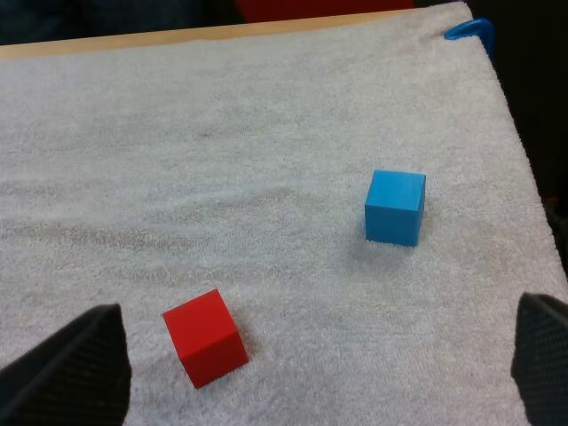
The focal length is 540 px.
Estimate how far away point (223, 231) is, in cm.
44.8
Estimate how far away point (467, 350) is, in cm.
34.9
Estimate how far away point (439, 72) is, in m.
0.571
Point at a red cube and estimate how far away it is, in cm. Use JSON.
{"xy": [209, 348], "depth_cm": 33.3}
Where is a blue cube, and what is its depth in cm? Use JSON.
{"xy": [395, 197], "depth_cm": 39.7}
